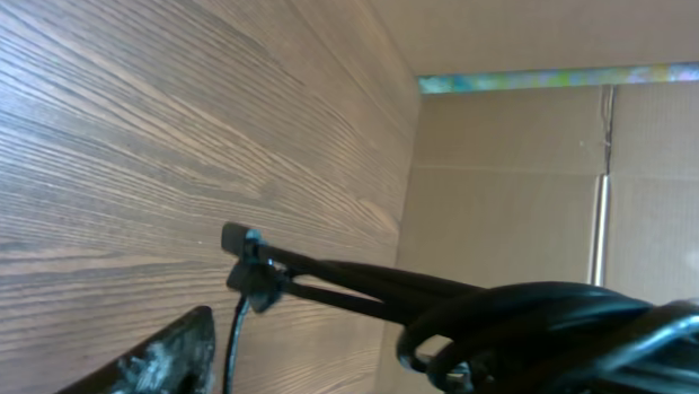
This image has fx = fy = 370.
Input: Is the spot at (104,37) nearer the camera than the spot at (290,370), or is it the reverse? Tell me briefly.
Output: That would be the spot at (104,37).
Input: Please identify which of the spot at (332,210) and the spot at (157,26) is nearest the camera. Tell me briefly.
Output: It's the spot at (157,26).
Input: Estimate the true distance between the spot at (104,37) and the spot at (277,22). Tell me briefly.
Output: Just about 24.1 cm.
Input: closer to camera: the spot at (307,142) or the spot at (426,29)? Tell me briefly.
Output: The spot at (307,142).
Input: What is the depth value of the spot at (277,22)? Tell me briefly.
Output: Around 49.9 cm.
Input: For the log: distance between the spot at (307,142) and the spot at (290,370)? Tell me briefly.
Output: I'd say 36.8 cm.
